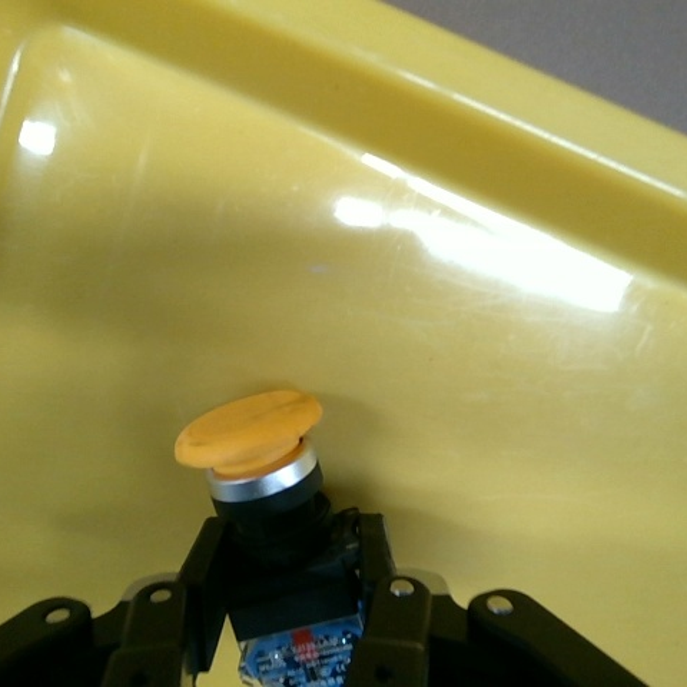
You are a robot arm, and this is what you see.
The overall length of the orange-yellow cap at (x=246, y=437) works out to 0.036 m.
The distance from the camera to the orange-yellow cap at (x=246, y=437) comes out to 0.135 m.
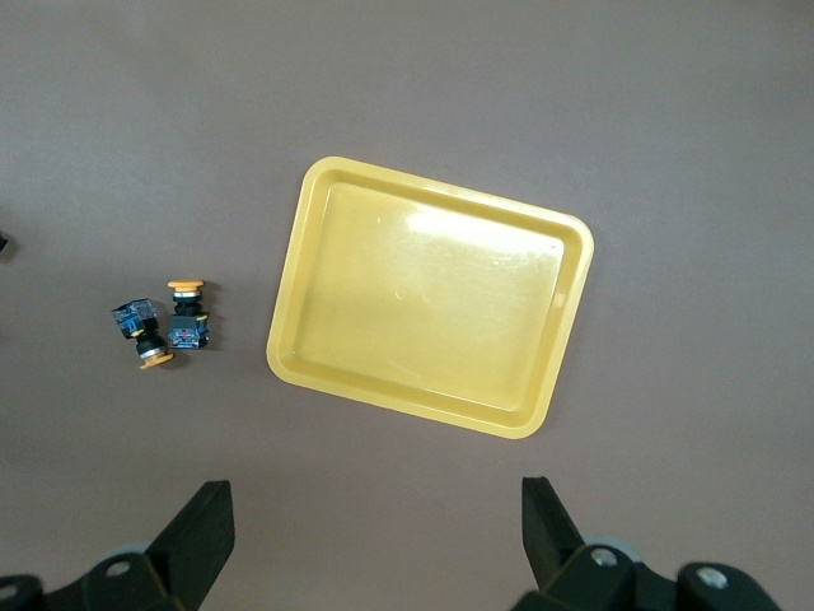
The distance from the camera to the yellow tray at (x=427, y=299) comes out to 0.581 m.
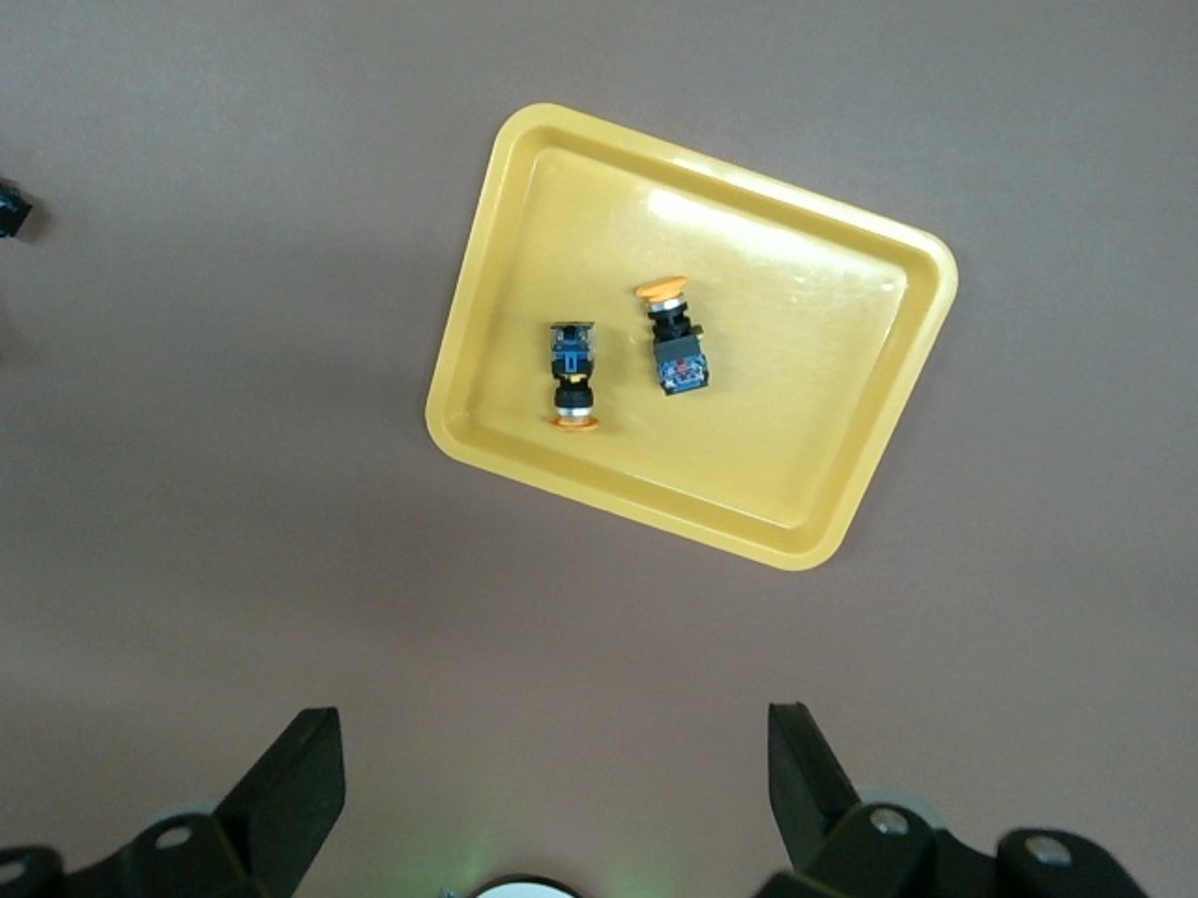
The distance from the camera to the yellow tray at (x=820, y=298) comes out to 0.524 m.
